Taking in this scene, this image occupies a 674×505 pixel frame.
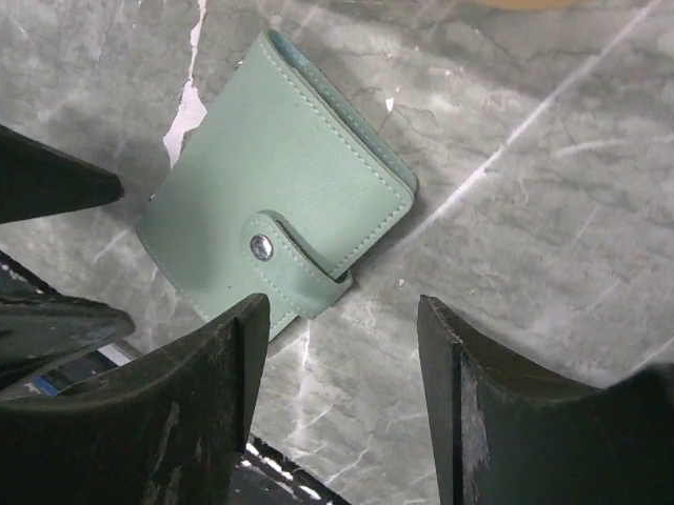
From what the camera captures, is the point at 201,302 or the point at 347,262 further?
the point at 201,302

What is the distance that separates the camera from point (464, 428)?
82mm

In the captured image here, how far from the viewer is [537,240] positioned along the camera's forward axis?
0.140m

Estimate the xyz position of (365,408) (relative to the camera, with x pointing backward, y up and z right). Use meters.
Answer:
(-0.186, -0.064, 0.012)

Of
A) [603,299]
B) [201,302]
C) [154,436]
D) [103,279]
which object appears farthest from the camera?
[103,279]

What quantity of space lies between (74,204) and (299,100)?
0.119 m

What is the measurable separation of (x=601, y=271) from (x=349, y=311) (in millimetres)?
89

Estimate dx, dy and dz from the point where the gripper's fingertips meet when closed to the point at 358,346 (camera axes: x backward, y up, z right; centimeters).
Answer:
(-3.0, -1.9, 0.7)

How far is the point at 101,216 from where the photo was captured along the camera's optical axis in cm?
23.0

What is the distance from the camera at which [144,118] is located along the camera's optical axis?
20.1 centimetres

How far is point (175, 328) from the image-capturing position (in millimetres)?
226

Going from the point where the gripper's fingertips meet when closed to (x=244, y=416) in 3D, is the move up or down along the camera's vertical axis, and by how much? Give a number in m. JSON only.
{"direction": "down", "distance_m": 0.026}

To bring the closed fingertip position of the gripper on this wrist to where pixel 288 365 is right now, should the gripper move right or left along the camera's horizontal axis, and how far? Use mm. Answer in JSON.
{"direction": "left", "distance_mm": 23}

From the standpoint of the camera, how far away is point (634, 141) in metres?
0.122

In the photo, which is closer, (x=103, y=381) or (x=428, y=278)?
(x=103, y=381)

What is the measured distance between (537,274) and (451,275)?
0.028 m

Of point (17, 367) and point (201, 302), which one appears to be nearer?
point (17, 367)

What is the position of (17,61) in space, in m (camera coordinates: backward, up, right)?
(-0.229, 0.094, -0.156)

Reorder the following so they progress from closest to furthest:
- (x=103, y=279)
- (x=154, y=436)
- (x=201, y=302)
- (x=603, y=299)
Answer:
(x=154, y=436) < (x=603, y=299) < (x=201, y=302) < (x=103, y=279)

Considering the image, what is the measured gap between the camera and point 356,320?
0.177 m

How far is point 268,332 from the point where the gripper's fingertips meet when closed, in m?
0.030

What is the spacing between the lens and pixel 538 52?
0.127 m

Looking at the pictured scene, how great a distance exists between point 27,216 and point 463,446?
0.201m

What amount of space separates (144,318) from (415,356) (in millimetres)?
141

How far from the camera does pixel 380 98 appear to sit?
5.96 inches

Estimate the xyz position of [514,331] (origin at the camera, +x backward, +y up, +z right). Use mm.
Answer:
(-150, -27, 60)

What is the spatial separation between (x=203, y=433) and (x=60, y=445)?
0.149 feet
